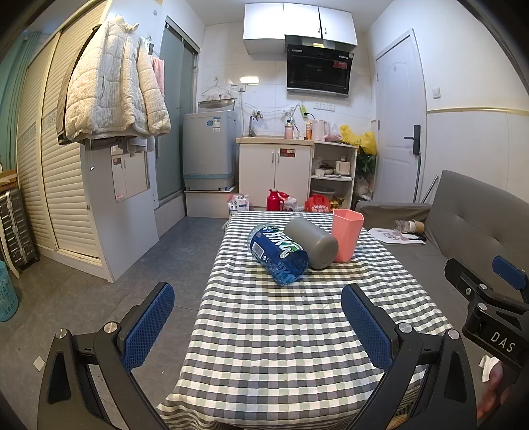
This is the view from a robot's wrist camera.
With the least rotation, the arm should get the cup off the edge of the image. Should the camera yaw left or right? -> left
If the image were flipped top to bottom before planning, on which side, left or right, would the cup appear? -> right
